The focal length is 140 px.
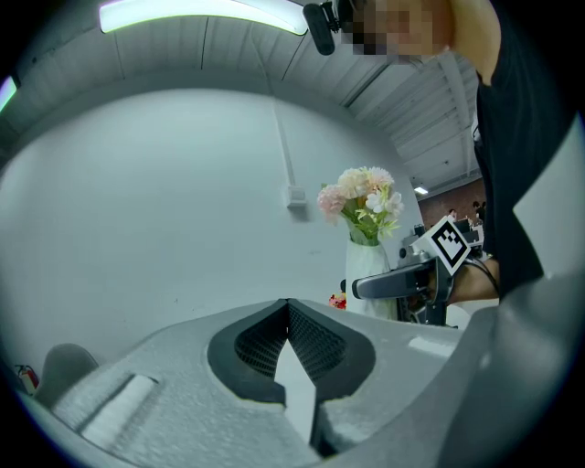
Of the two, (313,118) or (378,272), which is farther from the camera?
(313,118)

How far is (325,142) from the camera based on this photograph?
85.8 cm

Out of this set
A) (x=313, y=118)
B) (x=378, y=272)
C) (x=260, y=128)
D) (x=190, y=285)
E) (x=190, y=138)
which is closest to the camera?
(x=378, y=272)

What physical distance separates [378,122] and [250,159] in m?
2.043

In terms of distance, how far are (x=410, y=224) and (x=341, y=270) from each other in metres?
1.197

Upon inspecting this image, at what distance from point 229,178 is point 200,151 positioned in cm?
20.6

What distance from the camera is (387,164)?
4.136ft

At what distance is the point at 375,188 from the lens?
6.44 inches

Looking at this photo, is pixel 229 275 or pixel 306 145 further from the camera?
pixel 306 145

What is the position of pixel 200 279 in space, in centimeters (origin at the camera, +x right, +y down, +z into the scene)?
(-31.9, 16.6, 41.5)

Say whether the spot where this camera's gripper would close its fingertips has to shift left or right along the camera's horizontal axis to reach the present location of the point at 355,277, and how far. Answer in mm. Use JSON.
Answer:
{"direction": "right", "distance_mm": 79}

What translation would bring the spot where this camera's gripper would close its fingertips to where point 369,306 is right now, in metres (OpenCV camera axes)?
(0.091, 0.043, 0.040)

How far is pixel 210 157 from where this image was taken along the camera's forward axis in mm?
518

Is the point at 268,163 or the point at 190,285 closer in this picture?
the point at 190,285

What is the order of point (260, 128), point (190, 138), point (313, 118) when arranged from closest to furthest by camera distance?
1. point (190, 138)
2. point (260, 128)
3. point (313, 118)

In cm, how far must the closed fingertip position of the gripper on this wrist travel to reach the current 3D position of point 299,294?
48.6

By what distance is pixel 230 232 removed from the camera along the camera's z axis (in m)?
0.495

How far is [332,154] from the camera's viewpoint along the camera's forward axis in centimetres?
84.7

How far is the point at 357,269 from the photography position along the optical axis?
17.9 cm

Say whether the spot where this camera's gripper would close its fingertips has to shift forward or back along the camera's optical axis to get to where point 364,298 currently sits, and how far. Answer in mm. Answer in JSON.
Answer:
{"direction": "forward", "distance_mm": 29}

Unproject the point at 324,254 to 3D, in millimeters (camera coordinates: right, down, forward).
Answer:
(155, 110, 645)

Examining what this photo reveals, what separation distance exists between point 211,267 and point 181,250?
125mm

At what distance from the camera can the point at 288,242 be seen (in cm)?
58.0

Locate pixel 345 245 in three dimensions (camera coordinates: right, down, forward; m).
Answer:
(0.288, 0.074, 0.713)

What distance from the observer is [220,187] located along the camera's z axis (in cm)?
51.3

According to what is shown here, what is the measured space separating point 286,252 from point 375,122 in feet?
7.189

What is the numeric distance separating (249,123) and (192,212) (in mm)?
579
